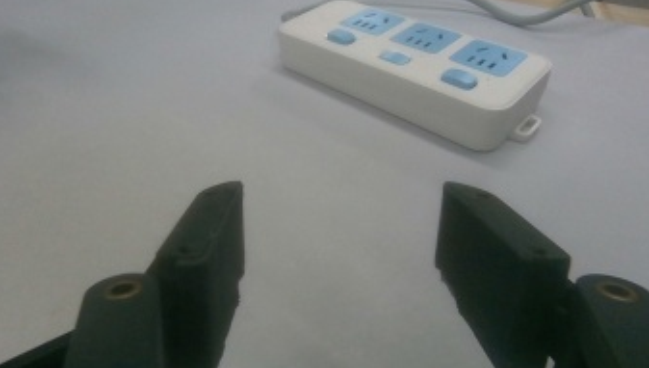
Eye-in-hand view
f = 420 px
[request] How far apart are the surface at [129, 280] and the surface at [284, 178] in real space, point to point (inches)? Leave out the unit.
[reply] 6.1
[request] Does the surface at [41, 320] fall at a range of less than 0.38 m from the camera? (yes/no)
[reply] Yes
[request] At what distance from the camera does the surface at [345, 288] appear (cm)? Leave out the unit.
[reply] 17.3
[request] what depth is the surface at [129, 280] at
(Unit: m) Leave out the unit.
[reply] 0.068
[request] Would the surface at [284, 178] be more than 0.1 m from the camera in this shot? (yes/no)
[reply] Yes
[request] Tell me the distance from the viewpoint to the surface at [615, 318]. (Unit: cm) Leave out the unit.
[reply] 6.2
